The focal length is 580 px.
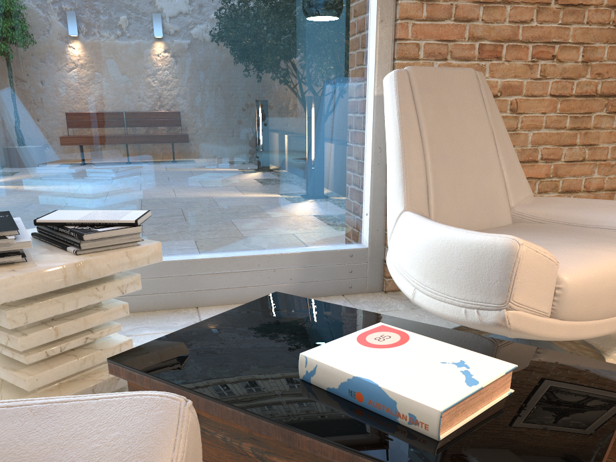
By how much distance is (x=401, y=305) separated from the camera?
2641 millimetres

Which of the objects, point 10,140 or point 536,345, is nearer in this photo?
point 536,345

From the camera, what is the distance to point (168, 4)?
2443 millimetres

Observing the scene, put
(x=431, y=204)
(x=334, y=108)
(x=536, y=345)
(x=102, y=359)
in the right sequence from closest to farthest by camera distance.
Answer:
(x=102, y=359), (x=536, y=345), (x=431, y=204), (x=334, y=108)

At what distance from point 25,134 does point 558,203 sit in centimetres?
211

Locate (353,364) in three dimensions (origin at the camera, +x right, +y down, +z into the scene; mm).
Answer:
(86, 248, 1064)

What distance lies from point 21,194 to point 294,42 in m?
1.29

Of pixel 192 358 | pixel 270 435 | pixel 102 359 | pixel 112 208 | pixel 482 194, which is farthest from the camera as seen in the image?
pixel 112 208

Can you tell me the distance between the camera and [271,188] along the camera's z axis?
2679mm

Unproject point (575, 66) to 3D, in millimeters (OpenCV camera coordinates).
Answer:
(1217, -736, 2842)

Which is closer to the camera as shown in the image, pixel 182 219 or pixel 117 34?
pixel 117 34

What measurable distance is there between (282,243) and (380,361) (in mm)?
1695

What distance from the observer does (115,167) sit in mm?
2493

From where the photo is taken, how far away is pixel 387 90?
2272mm

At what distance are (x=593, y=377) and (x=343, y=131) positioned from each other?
5.87 ft

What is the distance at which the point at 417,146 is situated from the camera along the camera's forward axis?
219cm

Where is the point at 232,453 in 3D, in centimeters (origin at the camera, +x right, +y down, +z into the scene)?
(-15, 44, 109)

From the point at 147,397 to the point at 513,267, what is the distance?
1.11 metres

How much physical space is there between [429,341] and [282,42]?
69.3 inches

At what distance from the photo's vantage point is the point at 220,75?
8.34ft

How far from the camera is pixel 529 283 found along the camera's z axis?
1.53m

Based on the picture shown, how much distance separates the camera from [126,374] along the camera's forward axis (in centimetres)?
120

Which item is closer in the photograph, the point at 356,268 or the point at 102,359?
the point at 102,359
